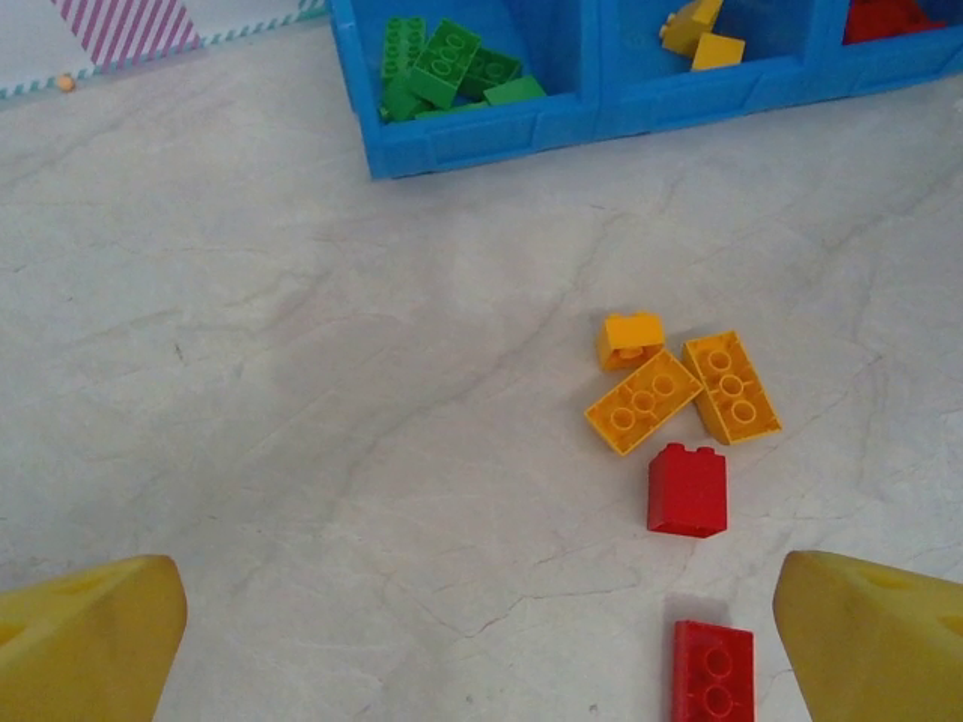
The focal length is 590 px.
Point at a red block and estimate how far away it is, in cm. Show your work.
Position in the image: (686, 480)
Edge pixels: (686, 534), (688, 451)
Apparent span = sqrt((688 - 686)**2 + (534 - 451)**2) = 83 px
True span ~ 4.2 cm
Depth = focal length * true span / apparent span = 590 * 4.2 / 83 = 29.9 cm
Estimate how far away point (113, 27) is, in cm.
46.8
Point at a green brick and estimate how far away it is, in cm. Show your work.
Position in the image: (440, 71)
Edge pixels: (423, 53), (466, 74)
Apparent span = sqrt((466 - 423)**2 + (74 - 53)**2) = 48 px
True span ~ 3.3 cm
Depth = focal length * true span / apparent span = 590 * 3.3 / 48 = 40.6 cm
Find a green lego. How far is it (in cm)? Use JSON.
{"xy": [402, 48], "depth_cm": 44.3}
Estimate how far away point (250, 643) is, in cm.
29.9
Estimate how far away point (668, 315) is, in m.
0.37
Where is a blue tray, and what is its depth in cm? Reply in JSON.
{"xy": [596, 56], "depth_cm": 35.8}
